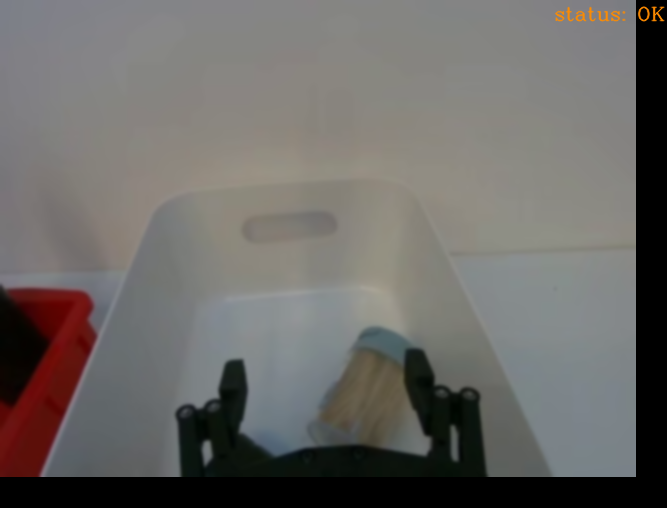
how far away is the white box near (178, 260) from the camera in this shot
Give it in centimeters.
30.6 cm
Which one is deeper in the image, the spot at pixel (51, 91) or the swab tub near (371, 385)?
the spot at pixel (51, 91)
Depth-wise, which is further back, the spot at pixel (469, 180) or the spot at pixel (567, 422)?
the spot at pixel (469, 180)
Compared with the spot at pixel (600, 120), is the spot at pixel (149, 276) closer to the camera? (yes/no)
yes
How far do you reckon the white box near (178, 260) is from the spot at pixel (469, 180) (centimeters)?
25.7 cm
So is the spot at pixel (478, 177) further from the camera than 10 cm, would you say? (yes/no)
yes
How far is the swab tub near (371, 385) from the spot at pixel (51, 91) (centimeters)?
30.6 cm
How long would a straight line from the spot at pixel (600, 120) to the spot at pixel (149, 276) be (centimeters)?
36.5 cm
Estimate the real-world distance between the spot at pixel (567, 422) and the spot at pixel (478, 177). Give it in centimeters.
20.1 cm
